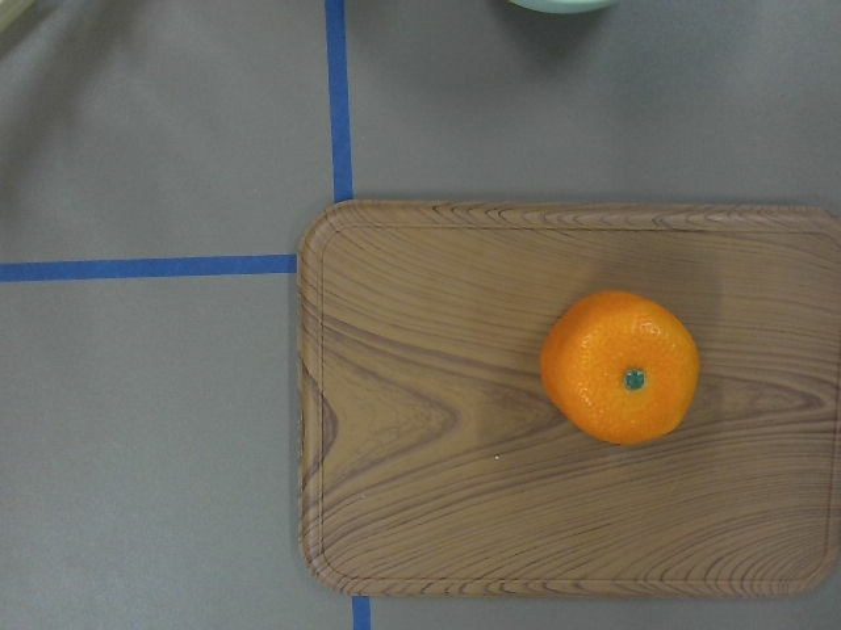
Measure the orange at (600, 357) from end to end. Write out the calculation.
True span ≈ 7.2 cm
Edges: (549, 332), (690, 402)
Span in the image = sqrt((690 - 549)^2 + (402 - 332)^2) = 157 px
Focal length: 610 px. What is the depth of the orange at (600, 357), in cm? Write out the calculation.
Distance from the camera = focal length * true span / span in the image = 610 * 7.2 / 157 = 28.0 cm
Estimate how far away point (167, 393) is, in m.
0.33
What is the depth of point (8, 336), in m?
0.33
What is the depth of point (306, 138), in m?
0.33
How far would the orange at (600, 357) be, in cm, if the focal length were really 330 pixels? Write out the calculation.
Distance from the camera = focal length * true span / span in the image = 330 * 7.2 / 157 = 15.1 cm
